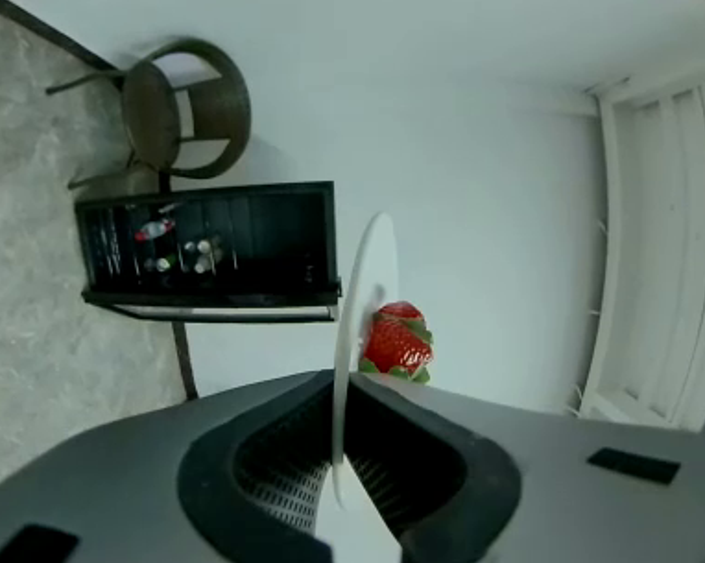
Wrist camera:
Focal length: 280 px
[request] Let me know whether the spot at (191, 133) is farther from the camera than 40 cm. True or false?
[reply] True
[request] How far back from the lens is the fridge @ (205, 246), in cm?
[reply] 110.8 cm
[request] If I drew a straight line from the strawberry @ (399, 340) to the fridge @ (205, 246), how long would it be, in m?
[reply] 1.187 m
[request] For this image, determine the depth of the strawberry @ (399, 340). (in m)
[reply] 0.134 m
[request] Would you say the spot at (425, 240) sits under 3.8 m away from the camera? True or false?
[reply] True
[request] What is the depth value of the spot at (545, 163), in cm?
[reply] 144.4 cm
